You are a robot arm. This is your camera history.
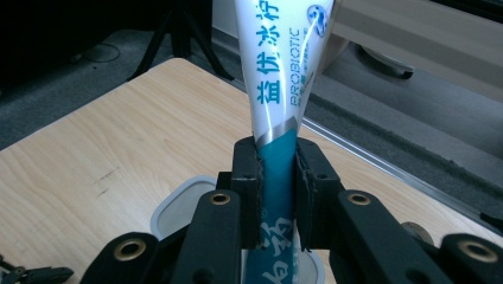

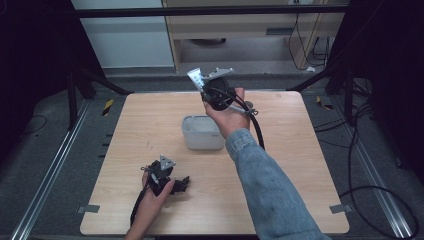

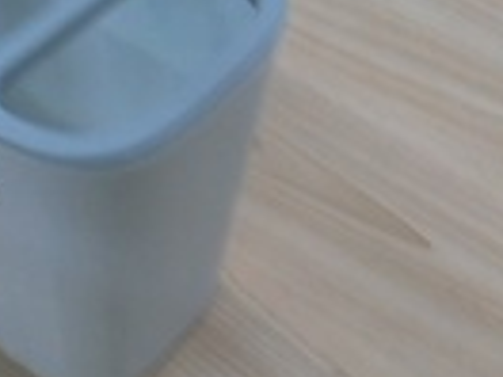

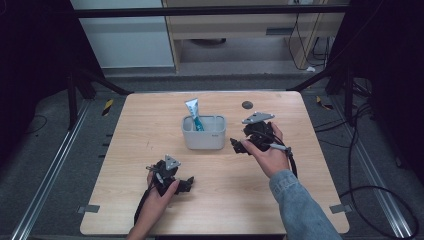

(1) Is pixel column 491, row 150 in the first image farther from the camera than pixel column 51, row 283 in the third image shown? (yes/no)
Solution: Yes
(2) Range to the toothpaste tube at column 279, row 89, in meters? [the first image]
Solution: Roughly 0.091 metres
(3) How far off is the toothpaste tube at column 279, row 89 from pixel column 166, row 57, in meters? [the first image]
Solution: Roughly 1.614 metres
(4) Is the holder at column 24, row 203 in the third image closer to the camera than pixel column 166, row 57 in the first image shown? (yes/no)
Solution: Yes
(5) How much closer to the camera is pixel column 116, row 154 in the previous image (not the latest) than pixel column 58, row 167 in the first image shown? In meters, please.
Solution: 0.213 metres
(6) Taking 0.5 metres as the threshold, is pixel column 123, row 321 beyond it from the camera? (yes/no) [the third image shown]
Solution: No
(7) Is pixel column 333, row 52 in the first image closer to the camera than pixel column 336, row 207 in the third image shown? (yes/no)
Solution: No
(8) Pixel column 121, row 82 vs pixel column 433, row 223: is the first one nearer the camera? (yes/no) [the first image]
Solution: No
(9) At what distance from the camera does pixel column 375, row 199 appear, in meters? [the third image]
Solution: Roughly 0.305 metres
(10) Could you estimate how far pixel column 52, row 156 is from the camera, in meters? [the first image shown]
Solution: Roughly 0.376 metres
